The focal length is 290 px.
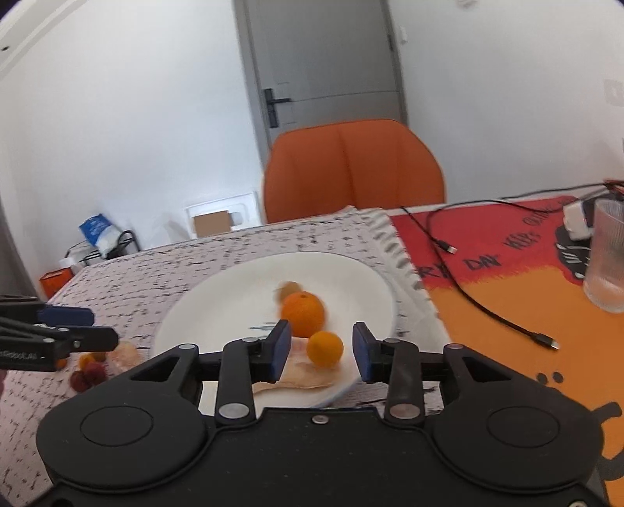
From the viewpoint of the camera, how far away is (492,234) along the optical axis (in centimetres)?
36.7

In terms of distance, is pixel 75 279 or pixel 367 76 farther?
pixel 367 76

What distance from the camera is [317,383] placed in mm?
185

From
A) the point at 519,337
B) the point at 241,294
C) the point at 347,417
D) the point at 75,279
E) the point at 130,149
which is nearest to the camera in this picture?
the point at 347,417

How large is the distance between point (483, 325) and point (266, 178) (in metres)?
0.590

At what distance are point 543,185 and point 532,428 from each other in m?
0.823

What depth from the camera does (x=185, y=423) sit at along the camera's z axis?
4.8 cm

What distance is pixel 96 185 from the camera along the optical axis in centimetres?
154.7

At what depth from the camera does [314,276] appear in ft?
0.961

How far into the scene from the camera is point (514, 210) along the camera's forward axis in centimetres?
43.0

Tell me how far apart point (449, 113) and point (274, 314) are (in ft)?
3.802

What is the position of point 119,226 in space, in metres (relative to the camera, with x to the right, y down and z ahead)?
(-1.422, -0.218, 1.698)

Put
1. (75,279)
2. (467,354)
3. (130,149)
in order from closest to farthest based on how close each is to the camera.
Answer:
1. (467,354)
2. (75,279)
3. (130,149)

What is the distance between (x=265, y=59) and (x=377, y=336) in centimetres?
165.7

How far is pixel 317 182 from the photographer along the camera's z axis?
0.727m

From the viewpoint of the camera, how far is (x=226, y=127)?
149.4cm

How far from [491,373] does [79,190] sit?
2381 mm

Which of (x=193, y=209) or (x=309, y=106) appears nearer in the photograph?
(x=309, y=106)

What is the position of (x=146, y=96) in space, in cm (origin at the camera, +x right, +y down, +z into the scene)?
(-106.2, -98.1, 134.2)

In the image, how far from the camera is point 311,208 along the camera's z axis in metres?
0.721

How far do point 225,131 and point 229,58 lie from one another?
0.446 m

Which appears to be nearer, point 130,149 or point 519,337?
point 519,337

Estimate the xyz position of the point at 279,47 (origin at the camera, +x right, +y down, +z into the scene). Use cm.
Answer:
(-22.8, -116.3, 130.1)
